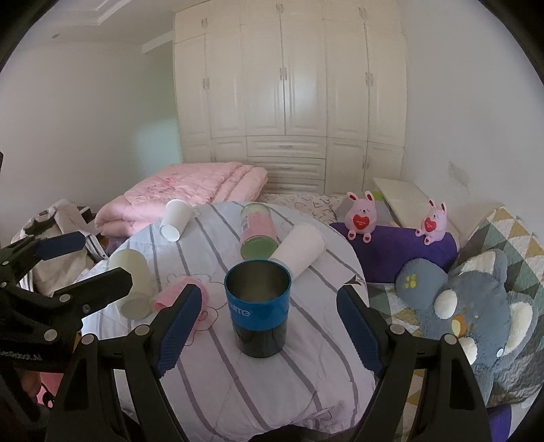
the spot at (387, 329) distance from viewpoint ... 0.072 metres
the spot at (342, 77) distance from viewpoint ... 1.415 metres
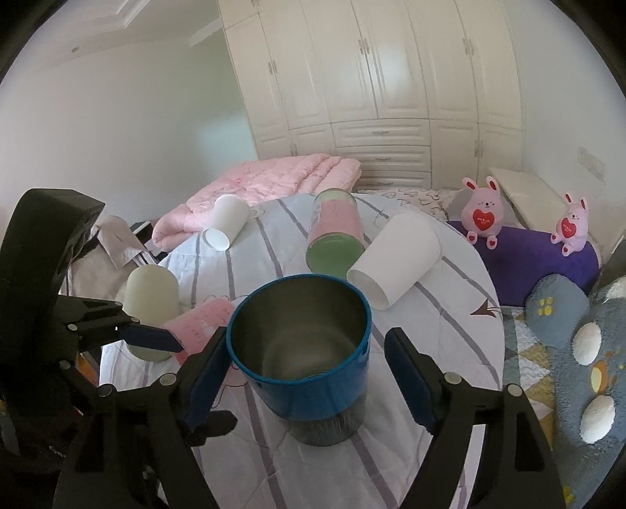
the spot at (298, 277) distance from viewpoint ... 0.125 metres
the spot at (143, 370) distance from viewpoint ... 0.216 metres
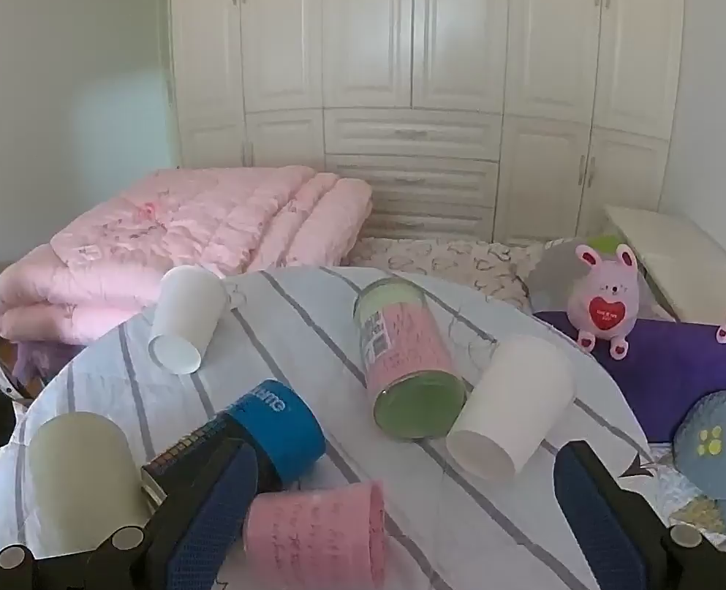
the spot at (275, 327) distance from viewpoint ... 0.445 metres
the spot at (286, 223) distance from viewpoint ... 1.245 metres
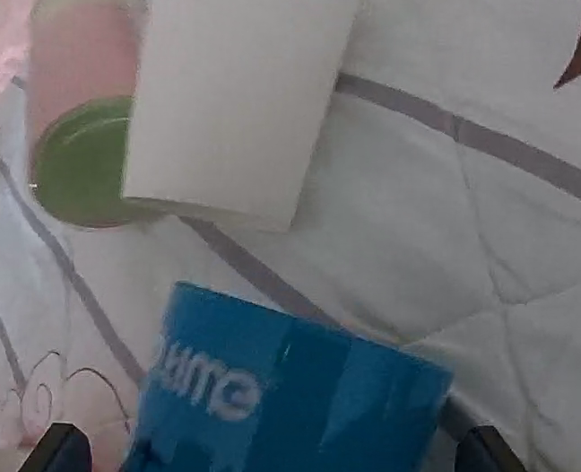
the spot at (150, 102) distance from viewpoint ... 0.156 metres
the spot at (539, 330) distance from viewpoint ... 0.119 metres
